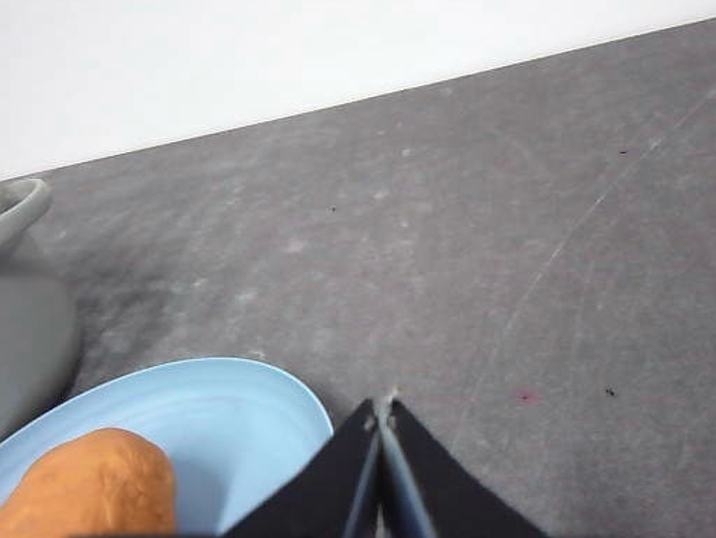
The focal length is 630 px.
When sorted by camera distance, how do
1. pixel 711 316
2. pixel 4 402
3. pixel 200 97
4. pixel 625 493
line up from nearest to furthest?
pixel 625 493
pixel 711 316
pixel 4 402
pixel 200 97

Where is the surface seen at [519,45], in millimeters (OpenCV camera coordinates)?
(175, -241, 691)

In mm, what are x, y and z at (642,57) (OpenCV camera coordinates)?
(272, -202, 608)

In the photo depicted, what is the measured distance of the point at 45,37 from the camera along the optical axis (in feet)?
2.455

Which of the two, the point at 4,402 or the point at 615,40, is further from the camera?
the point at 615,40

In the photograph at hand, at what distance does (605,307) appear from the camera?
0.321 meters

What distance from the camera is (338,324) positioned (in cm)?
37.6

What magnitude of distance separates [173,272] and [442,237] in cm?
21.2

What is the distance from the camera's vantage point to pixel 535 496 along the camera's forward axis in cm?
24.1

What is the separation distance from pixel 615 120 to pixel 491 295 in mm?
237

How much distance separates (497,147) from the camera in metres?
0.526

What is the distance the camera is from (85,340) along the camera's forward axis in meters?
0.441

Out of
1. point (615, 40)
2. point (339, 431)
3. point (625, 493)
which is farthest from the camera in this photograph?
point (615, 40)

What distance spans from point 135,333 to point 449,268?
215mm

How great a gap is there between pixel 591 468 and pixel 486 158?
31.7 cm

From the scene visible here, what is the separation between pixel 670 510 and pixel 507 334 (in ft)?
0.400

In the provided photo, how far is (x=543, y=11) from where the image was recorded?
2.193ft

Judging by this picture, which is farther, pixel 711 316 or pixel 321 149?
pixel 321 149

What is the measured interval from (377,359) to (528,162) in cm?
22.9

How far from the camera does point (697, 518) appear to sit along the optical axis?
21.6cm

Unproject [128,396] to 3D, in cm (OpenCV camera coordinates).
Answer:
(-12.2, 6.8, 34.1)

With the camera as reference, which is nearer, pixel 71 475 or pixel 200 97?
pixel 71 475

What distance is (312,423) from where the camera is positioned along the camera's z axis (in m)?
0.288
